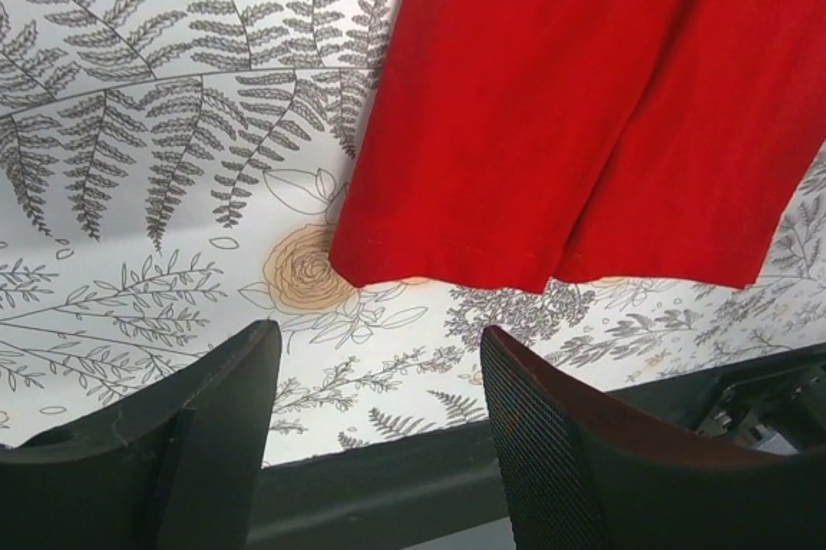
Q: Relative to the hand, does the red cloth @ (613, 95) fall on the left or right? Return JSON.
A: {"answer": "right"}
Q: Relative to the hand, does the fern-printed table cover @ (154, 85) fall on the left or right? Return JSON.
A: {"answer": "left"}
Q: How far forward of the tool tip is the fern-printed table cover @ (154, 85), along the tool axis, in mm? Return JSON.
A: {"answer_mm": 47}
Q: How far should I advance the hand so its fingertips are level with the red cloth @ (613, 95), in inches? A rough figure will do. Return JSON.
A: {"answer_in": 3}
